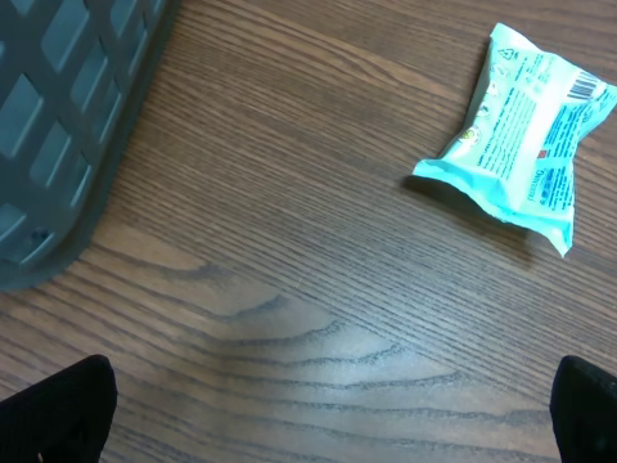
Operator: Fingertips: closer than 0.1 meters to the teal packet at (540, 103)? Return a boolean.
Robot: False
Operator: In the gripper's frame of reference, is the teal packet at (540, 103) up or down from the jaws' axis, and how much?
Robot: Up 0.036 meters
